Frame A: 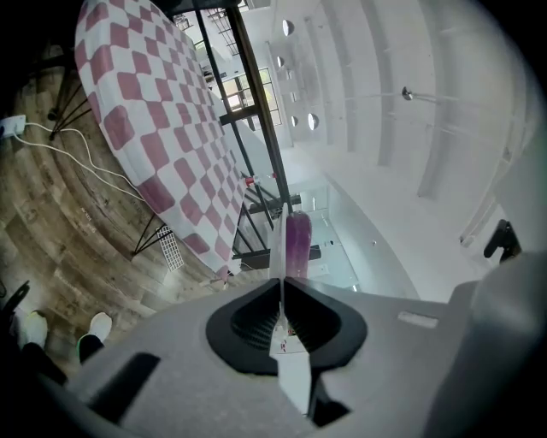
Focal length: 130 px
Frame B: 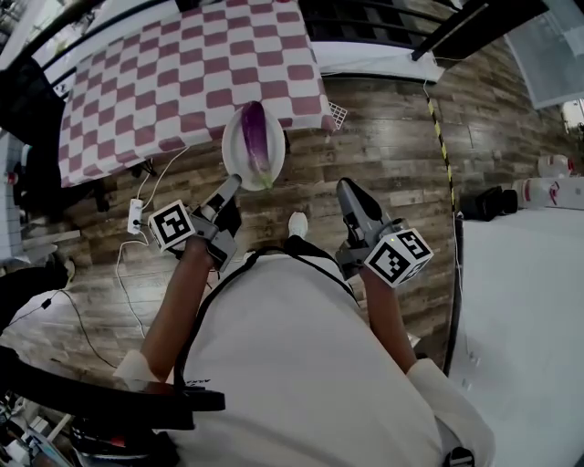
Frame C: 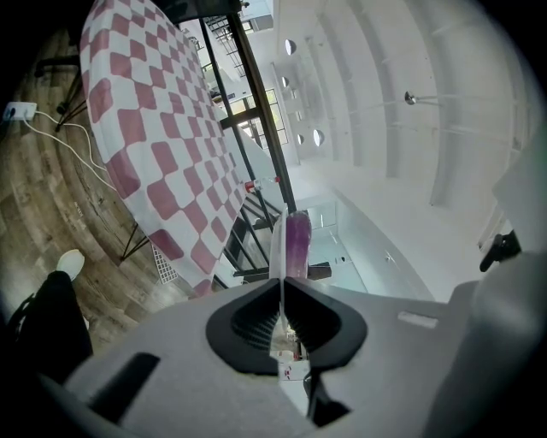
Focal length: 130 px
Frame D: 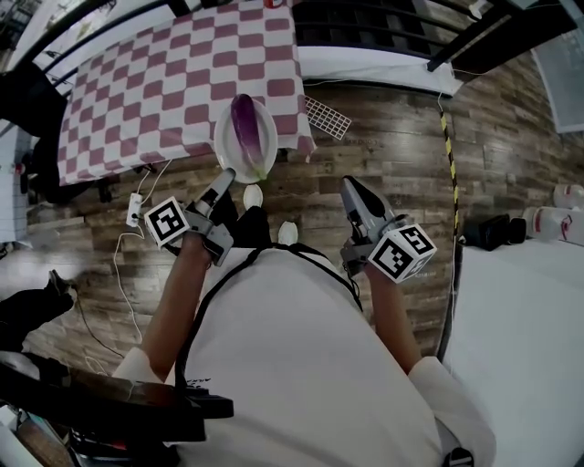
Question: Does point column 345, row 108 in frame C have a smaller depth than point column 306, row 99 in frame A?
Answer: yes

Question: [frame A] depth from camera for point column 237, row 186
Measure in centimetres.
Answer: 74.4 cm

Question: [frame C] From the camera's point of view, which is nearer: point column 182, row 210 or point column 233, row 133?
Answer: point column 182, row 210

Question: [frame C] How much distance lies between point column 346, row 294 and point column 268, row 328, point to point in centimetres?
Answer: 6.7 cm

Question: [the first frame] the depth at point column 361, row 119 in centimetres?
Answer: 272.3 cm

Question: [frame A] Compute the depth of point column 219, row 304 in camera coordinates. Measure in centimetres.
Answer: 6.7 cm

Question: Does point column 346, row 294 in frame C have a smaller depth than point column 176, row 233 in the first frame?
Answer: yes

